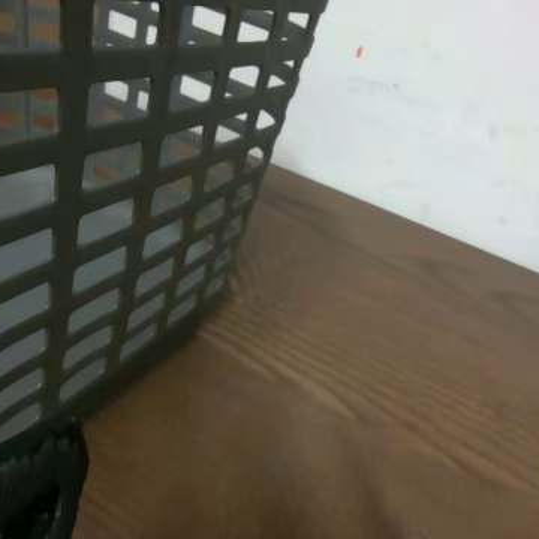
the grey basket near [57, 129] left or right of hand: left
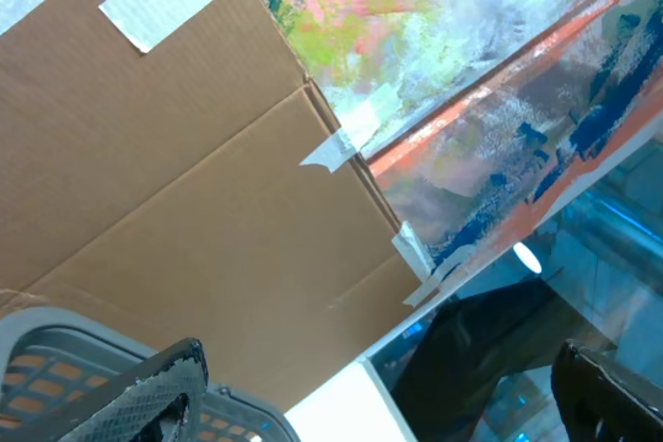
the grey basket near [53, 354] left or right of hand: left
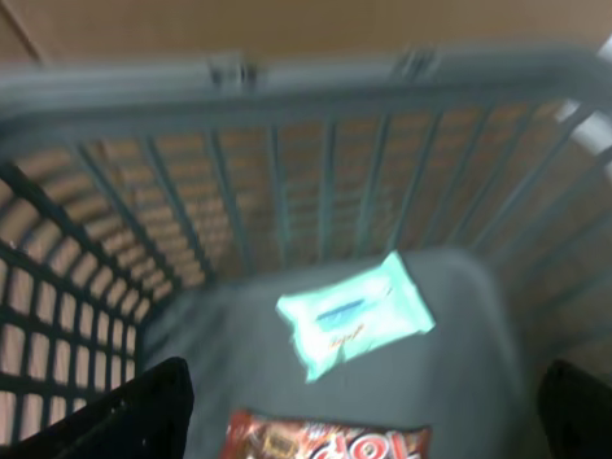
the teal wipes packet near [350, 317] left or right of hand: left
